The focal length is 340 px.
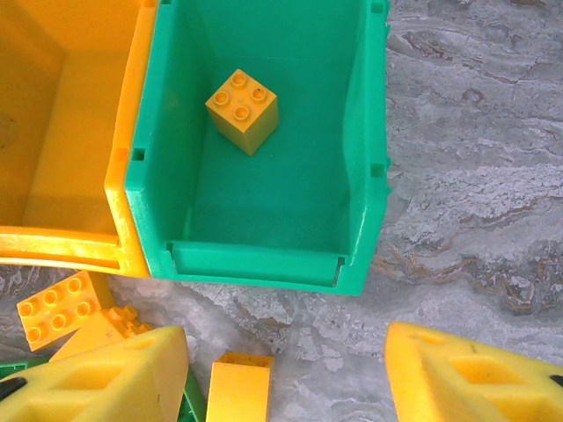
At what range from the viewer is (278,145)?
0.242 meters

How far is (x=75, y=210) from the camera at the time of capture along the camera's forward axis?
23.8 centimetres

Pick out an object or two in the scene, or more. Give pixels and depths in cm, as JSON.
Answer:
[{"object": "yellow brick", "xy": [239, 387], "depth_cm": 18.3}, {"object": "green bin", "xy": [255, 264], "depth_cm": 19.0}]

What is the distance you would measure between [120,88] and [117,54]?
2.9cm

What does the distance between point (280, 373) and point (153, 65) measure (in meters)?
0.190

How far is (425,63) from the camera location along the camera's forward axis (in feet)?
0.833

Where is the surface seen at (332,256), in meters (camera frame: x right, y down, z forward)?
(0.027, 0.024, 0.183)

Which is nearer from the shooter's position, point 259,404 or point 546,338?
point 259,404

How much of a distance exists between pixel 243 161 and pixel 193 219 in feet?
0.172

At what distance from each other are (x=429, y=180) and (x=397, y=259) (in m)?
0.060

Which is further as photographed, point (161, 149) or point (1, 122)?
point (1, 122)

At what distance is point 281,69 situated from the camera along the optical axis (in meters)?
0.255

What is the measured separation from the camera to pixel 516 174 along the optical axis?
0.760 feet

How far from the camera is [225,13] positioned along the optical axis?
0.220 metres

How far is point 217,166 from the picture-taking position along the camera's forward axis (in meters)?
0.240

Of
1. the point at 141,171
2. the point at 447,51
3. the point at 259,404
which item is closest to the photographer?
the point at 141,171

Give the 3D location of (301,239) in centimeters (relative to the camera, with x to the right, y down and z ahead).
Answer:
(1.2, 1.9, 22.7)

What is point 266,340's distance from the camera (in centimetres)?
21.7
